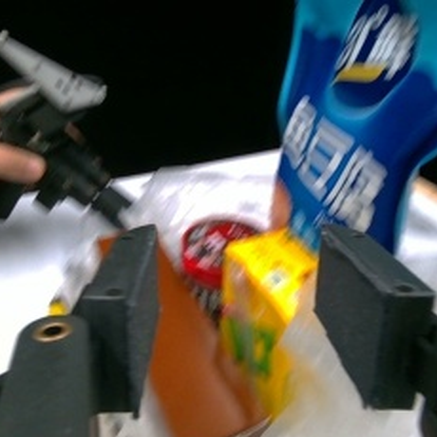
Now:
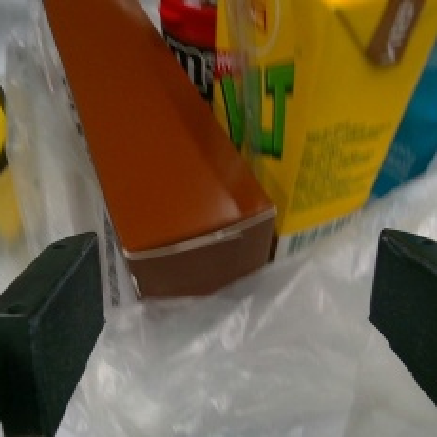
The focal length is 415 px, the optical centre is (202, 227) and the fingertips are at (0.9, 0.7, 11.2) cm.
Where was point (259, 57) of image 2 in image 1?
[253, 319]
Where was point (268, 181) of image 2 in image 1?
[261, 397]
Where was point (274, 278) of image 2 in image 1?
out of view
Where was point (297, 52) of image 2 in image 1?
[275, 327]
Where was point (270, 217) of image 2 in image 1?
[264, 425]
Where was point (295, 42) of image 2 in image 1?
[274, 323]
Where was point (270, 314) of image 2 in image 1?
out of view
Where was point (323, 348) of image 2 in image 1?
out of view
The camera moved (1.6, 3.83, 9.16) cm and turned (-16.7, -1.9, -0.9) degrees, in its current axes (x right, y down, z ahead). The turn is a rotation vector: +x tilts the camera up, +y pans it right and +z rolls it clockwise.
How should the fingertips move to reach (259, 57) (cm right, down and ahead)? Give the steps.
Match in image 1: (253, 319)
Lens distortion: small
Corrected for the turn = (253, 319) rotated by (16.7, 1.9, 0.9) degrees = (265, 198)
Shift in y = 198 - 57 = 141 px
Pixels from centre = 198 - 227 = -29 px
Depth = (focal length * move down - pixels from centre * move ahead) / shift = (415 * 3.83 - (-29) * 9.16) / 141 = (1589.45 - (-265.64)) / 141 = 1855.09 / 141 = 13.2 cm
Right of the camera = (x - centre x) * depth / focal length = (259 - 202) * 13.2 / 415 = 1.8 cm
Down from the camera = (y - centre y) * depth / focal length = (57 - 227) * 13.2 / 415 = -5.4 cm
Offset = (right, down, depth) - fingertips = (1.8, -5.4, 13.2) - (0.9, 0.7, 11.2) = (0.9, -6.1, 2.0) cm
Would the fingertips close on that exact spot? no
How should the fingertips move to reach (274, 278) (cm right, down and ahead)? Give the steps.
Match in image 1: out of view, so can't triangulate
Estimated depth: about 16.4 cm
Right of the camera = (x - centre x) * depth / focal length = (274 - 202) * 16.4 / 415 = 2.8 cm
Down from the camera = (y - centre y) * depth / focal length = (278 - 227) * 16.4 / 415 = 2.0 cm
Offset = (right, down, depth) - fingertips = (2.8, 2.0, 16.4) - (0.9, 0.7, 11.2) = (1.9, 1.3, 5.2) cm
Would the fingertips close on that exact spot? no
